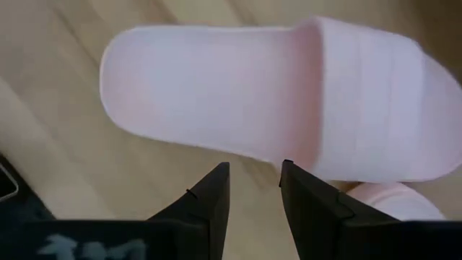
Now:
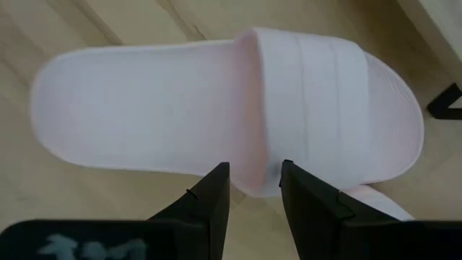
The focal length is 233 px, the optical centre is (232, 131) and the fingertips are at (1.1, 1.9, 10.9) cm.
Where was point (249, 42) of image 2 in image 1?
[310, 31]
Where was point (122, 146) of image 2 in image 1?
[177, 120]
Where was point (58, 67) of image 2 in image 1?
[126, 39]
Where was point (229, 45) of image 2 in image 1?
[290, 33]
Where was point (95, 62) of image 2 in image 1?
[160, 38]
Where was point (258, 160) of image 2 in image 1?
[309, 146]
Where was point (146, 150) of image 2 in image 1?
[199, 126]
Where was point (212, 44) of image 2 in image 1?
[273, 30]
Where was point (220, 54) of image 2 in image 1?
[279, 40]
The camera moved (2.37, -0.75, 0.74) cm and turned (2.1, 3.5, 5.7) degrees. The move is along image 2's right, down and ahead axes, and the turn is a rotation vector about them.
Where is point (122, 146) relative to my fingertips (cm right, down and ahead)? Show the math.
In image 1: (177, 120)
Lens distortion: small
Without the rotation = (177, 120) rotated by (-2.1, -3.5, -5.7) degrees = (161, 135)
Disparity in x = 161 - 122 = 39 px
Pixels from centre = 161 - 232 = -71 px
Depth = (focal length · move right - pixels from centre · move ahead) / disparity = (233 · 2.37 - (-71) · 0.74) / 39 = (552.21 - (-52.54)) / 39 = 604.75 / 39 = 15.5 cm
Right of the camera = (x - centre x) · depth / focal length = (122 - 232) · 15.5 / 233 = -7.3 cm
Down from the camera = (y - centre y) · depth / focal length = (146 - 131) · 15.5 / 233 = 1.0 cm
Offset = (right, down, depth) - fingertips = (-7.3, 1.0, 15.5) - (1.1, 1.9, 10.9) = (-8.4, -0.9, 4.6) cm
Between the fingers? no
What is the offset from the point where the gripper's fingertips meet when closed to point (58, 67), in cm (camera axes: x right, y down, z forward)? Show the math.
In image 1: (126, 39)
Lens distortion: small
Without the rotation = (126, 39) rotated by (-2.1, -3.5, -5.7) degrees = (101, 58)
Disparity in x = 101 - 58 = 43 px
Pixels from centre = 101 - 232 = -131 px
Depth = (focal length · move right - pixels from centre · move ahead) / disparity = (233 · 2.37 - (-131) · 0.74) / 43 = (552.21 - (-96.94)) / 43 = 649.15 / 43 = 15.1 cm
Right of the camera = (x - centre x) · depth / focal length = (58 - 232) · 15.1 / 233 = -11.3 cm
Down from the camera = (y - centre y) · depth / focal length = (67 - 131) · 15.1 / 233 = -4.1 cm
Offset = (right, down, depth) - fingertips = (-11.3, -4.1, 15.1) - (1.1, 1.9, 10.9) = (-12.4, -6.0, 4.2) cm
Between the fingers? no
